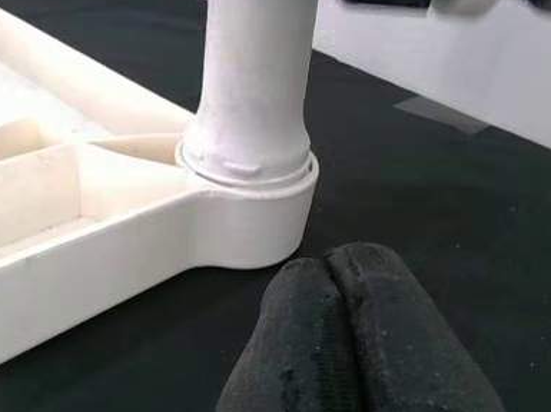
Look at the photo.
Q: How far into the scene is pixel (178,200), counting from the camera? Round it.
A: Around 21 cm
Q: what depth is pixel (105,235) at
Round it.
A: Around 20 cm
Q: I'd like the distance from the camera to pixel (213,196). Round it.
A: Around 21 cm
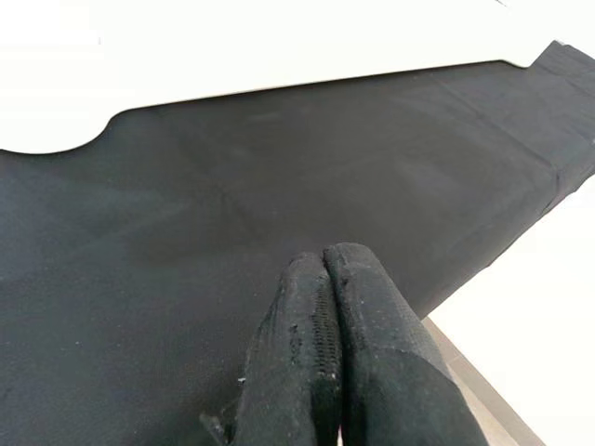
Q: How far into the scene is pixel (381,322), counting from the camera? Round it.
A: Around 6 cm
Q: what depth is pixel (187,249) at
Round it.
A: Around 16 cm
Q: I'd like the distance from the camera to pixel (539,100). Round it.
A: Around 37 cm
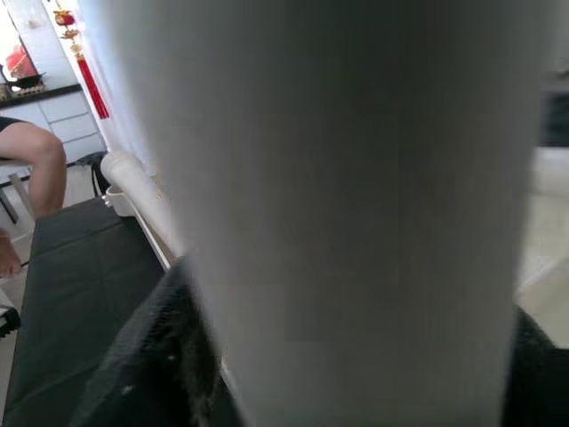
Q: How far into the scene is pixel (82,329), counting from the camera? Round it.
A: Around 33 cm
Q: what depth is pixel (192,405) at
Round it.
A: Around 7 cm
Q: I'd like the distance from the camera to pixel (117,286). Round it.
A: Around 37 cm
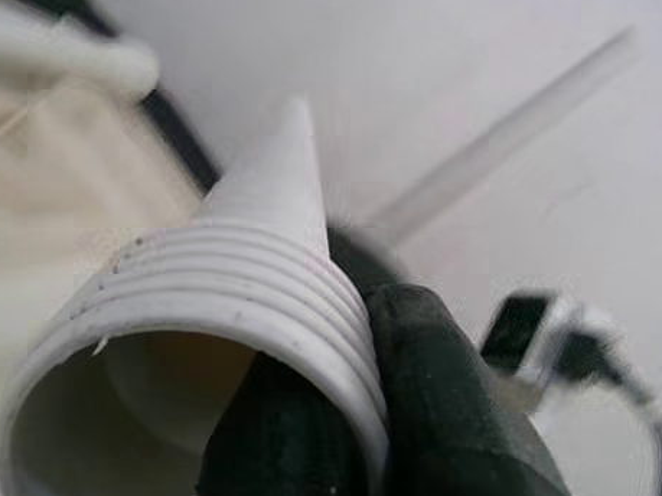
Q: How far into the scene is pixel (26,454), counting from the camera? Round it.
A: Around 7 cm
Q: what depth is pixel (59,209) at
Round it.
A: Around 37 cm
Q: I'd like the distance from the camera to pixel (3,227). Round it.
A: Around 32 cm
